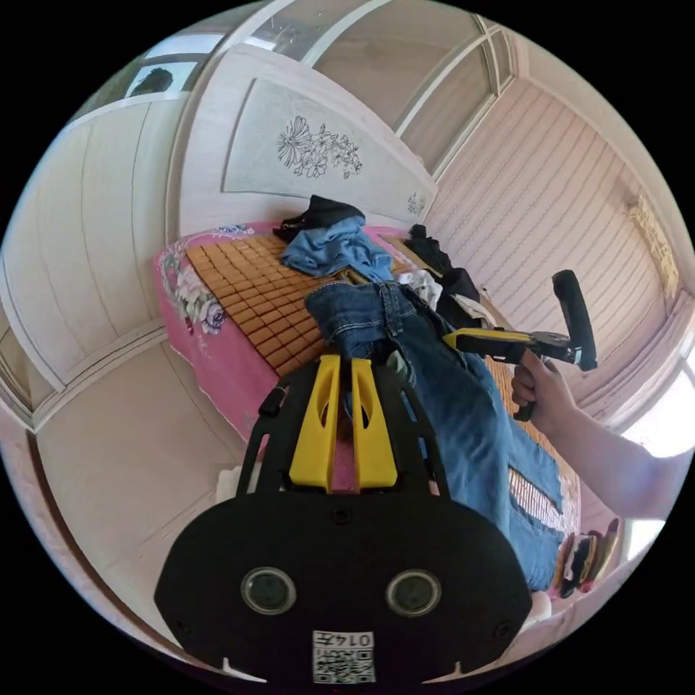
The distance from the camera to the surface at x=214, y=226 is 40.4 cm.
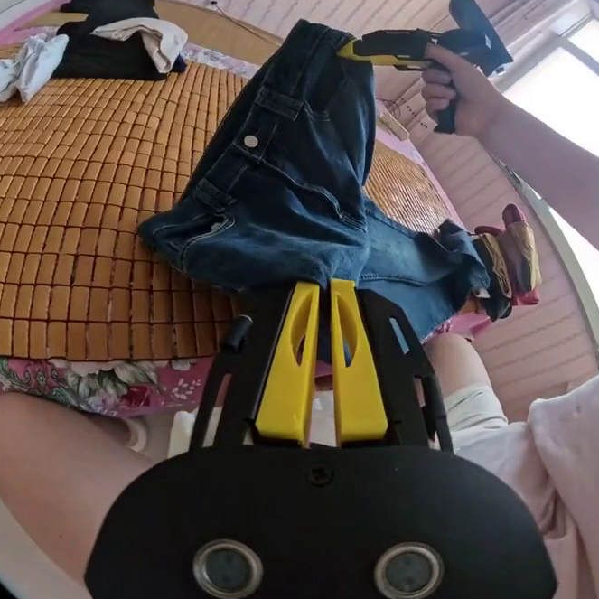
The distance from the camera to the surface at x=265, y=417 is 6.7 cm.
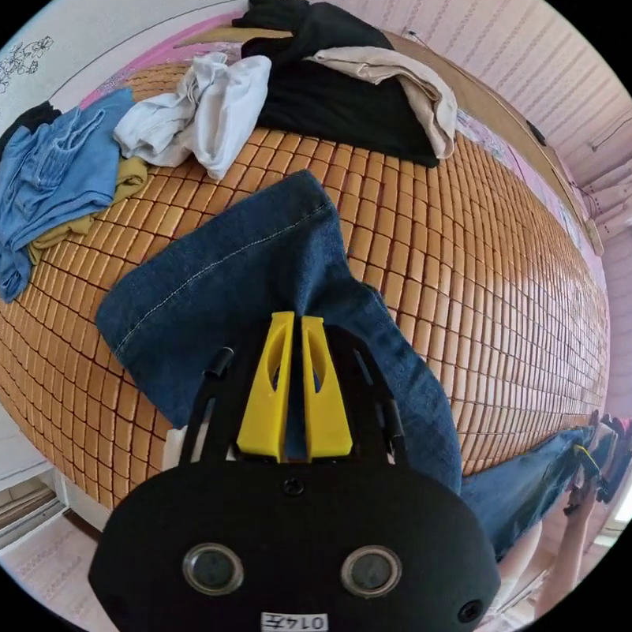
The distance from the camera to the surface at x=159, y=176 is 19.8 cm.
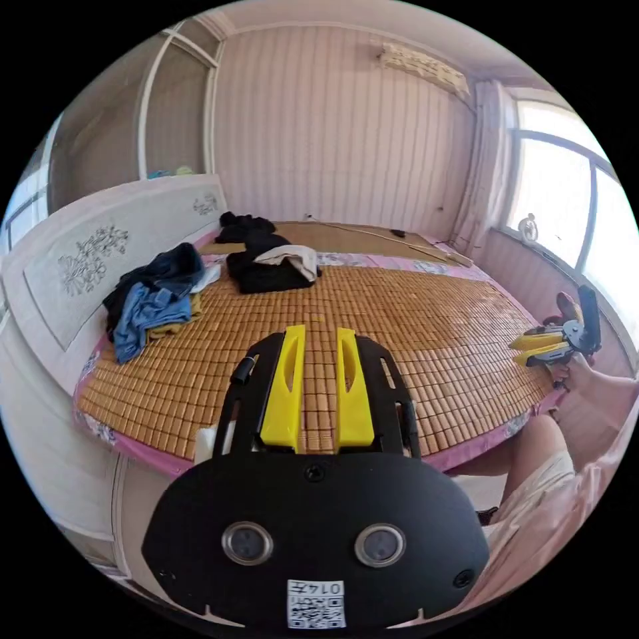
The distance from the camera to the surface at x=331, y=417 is 33.5 cm.
